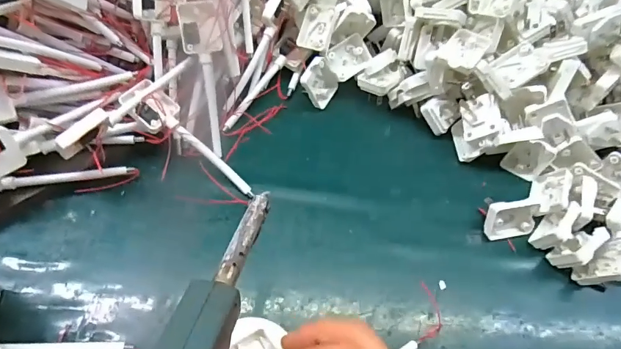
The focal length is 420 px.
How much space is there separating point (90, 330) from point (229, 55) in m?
0.285

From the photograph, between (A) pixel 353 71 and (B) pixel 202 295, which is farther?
(A) pixel 353 71

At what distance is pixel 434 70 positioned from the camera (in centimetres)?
43.5

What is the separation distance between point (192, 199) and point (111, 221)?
77mm

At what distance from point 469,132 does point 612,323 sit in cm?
21.6

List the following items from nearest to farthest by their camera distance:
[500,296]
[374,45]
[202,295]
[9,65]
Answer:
[202,295] < [9,65] < [500,296] < [374,45]

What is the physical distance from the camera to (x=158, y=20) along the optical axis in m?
0.404

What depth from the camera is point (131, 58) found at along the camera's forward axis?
42.4 centimetres

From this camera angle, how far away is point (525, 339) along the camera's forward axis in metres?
0.356

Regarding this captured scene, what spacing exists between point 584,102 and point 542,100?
0.084 metres

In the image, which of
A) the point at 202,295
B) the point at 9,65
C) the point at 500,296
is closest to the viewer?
the point at 202,295

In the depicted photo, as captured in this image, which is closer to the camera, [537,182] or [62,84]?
[62,84]

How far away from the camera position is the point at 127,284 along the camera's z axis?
359 mm

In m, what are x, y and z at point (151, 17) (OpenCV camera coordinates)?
(-0.151, -0.150, 0.395)

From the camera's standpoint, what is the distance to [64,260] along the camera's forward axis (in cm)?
36.4

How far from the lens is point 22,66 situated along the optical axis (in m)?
0.344

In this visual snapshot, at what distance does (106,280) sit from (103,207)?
7.4cm

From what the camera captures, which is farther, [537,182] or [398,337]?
[537,182]

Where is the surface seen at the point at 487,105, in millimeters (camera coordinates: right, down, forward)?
(182, -71, 428)

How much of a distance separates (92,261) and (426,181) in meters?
0.331

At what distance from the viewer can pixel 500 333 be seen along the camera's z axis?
14.14 inches

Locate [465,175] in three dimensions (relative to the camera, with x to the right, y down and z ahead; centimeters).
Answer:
(16.5, 0.1, 44.5)

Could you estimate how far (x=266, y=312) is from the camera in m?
0.350
